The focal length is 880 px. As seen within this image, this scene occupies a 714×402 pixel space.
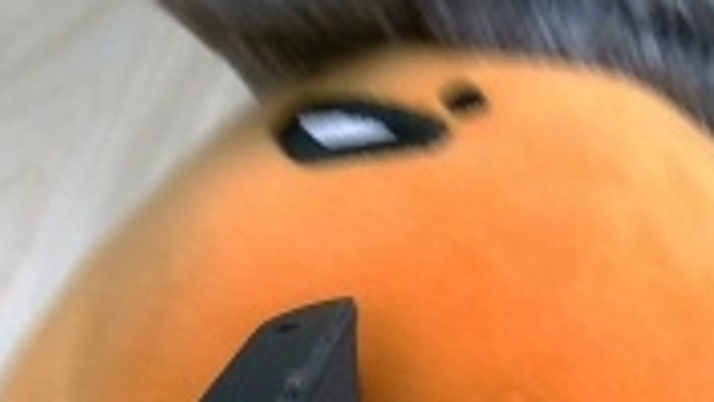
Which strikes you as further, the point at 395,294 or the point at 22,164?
the point at 22,164

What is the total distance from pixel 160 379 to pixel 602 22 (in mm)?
82

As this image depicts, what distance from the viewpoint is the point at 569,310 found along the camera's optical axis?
0.329ft

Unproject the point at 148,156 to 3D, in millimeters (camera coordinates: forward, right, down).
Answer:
(263, -56, -11)

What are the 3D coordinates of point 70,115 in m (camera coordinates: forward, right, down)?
(0.275, -0.080, -0.023)

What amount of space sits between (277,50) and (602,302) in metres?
0.06

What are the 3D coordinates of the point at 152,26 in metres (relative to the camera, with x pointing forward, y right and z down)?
(0.301, -0.062, -0.054)

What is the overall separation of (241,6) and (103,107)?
0.17m

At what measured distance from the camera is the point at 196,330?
9.9 cm

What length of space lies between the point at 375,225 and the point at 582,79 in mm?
37

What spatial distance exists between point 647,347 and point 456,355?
0.074 ft

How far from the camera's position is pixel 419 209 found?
0.11 meters

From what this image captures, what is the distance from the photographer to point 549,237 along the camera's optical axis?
0.344 feet

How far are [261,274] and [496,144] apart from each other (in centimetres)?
3.3

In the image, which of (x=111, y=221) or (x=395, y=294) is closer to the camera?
(x=395, y=294)

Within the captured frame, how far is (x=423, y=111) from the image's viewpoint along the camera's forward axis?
11.7cm

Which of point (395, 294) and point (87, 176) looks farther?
point (87, 176)

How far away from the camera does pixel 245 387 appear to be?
0.238ft

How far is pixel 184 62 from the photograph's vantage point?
28.8cm

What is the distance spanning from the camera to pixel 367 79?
12.1 centimetres

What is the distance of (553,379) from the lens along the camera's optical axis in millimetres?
98
